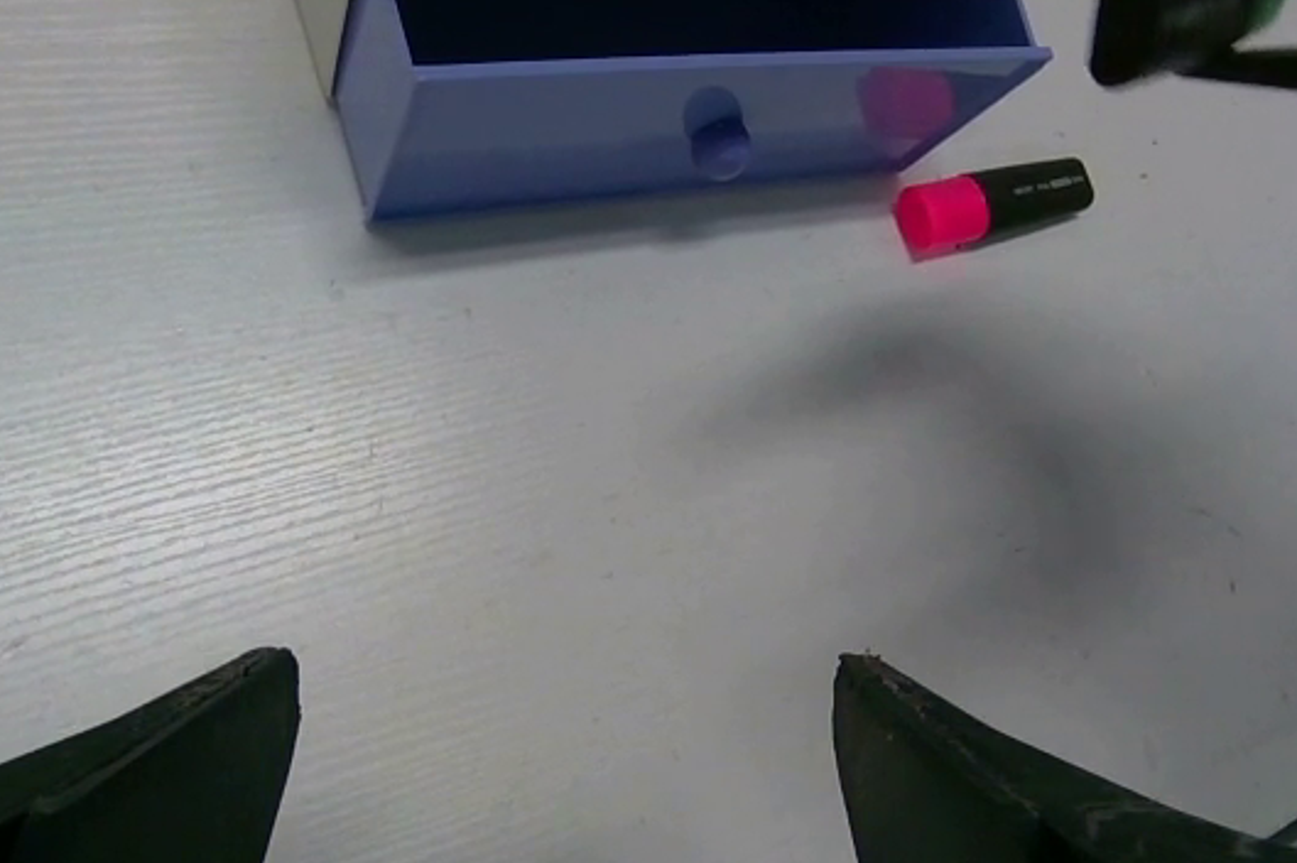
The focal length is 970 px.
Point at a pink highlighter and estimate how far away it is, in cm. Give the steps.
Position in the image: (1001, 202)
Opposite edges: (986, 170), (1001, 237)
Span in the image = √((1001 − 986)² + (237 − 170)²) = 69 px
Actual span ≈ 2.7 cm
Distance = focal length × actual span / span in the image = 970 × 2.7 / 69 = 38.0 cm
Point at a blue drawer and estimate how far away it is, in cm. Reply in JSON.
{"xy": [506, 84], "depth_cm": 24.4}
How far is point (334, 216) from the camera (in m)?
0.30
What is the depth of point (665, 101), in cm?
27.7
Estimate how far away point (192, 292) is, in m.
0.28
